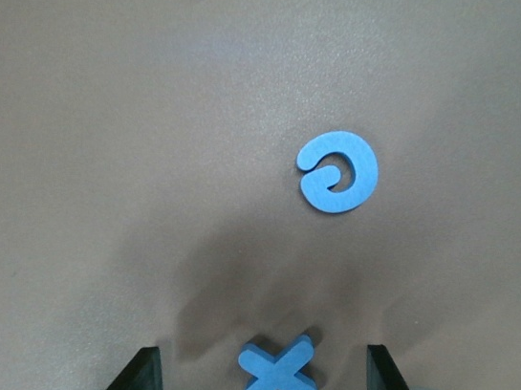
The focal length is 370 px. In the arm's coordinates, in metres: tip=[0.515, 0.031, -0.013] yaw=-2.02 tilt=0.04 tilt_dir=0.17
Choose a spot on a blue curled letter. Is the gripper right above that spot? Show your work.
Blue curled letter: pixel (337, 171)
Spot straight below the gripper: (264, 353)
Error right in the picture ≈ 0.031 m
Error up in the picture ≈ 0.079 m
Picture right, in the arm's axes = (cos(yaw), sin(yaw)) = (cos(-2.02), sin(-2.02)) = (-0.434, -0.901)
Picture up, in the arm's axes = (-sin(yaw), cos(yaw)) = (0.901, -0.434)
Move = error right · picture right + error up · picture up = 0.031 · (-0.434, -0.901) + 0.079 · (0.901, -0.434) = (0.058, -0.062) m
New position = tip + move = (0.515, 0.031) + (0.058, -0.062) = (0.573, -0.031) m
Length of the move = √(0.058² + (-0.062)²) = 0.085 m
Lined up (within 0.02 m)? 0.085 ≥ 0.02, so no
